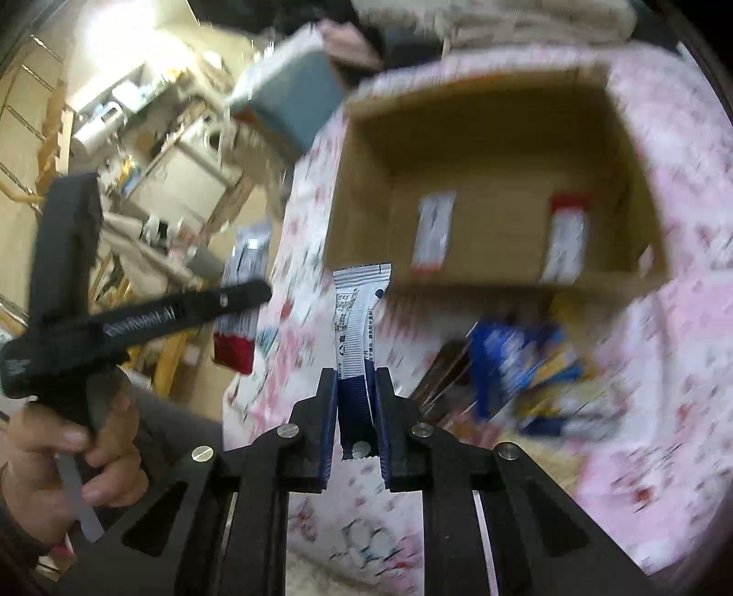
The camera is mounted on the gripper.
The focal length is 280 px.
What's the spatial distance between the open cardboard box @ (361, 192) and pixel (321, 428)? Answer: About 10.3 in
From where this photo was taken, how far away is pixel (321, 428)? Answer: About 3.1 in
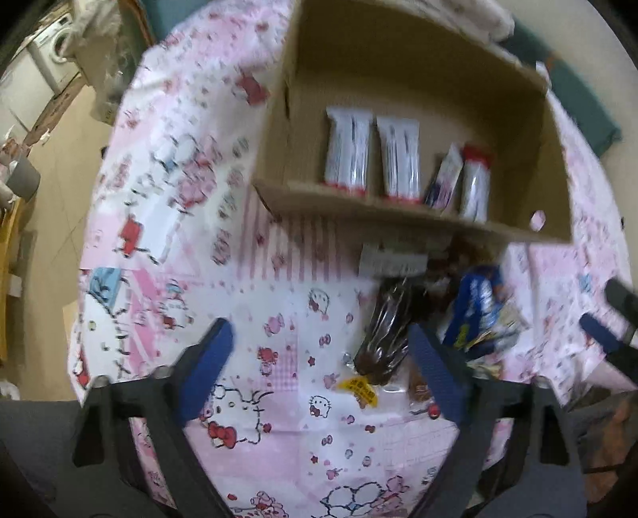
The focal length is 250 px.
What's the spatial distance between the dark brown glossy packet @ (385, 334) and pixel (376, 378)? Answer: About 1.4 in
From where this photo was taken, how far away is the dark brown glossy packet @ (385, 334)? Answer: About 6.8 in
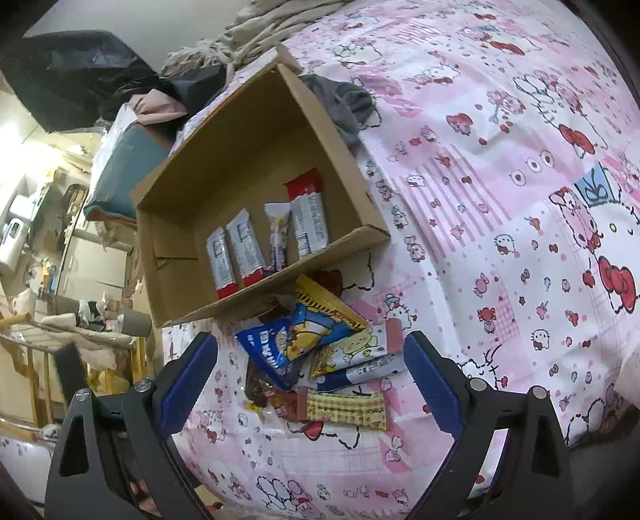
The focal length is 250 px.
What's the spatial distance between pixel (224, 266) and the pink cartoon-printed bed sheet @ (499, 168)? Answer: About 13.4 in
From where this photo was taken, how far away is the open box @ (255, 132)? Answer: About 10.2 in
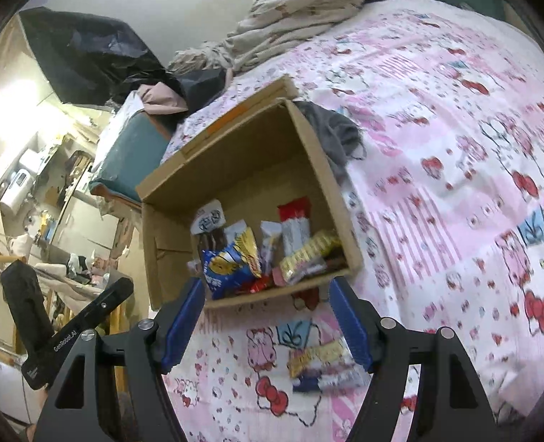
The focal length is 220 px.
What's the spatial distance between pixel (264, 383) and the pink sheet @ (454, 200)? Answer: About 12.6 in
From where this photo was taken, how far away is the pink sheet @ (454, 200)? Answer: About 7.2 in
